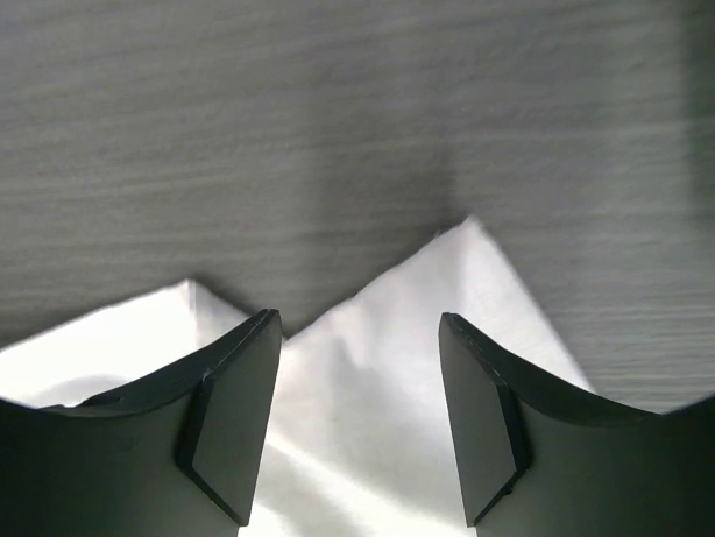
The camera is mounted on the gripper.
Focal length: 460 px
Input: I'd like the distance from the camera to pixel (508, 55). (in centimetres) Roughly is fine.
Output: 17 centimeters.
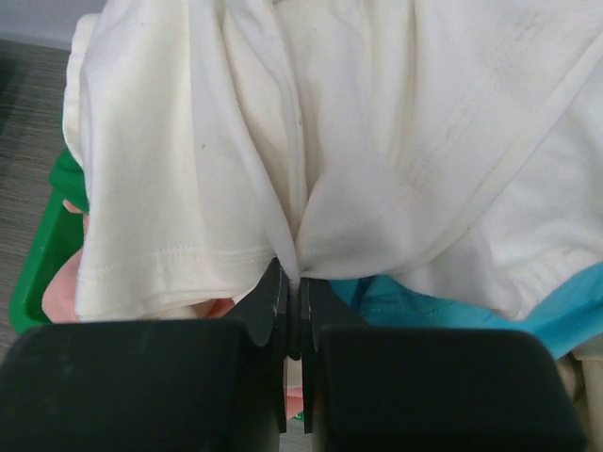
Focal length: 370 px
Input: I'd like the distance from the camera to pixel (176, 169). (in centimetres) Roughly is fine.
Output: 14 centimeters.
